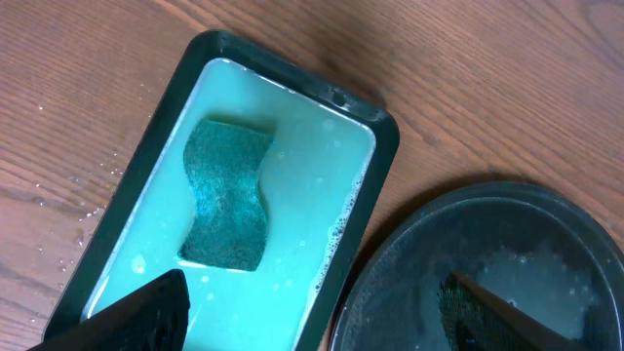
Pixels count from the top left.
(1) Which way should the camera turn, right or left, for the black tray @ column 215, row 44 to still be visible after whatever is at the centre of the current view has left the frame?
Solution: left
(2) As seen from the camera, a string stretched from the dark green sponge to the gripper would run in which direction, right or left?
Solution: right
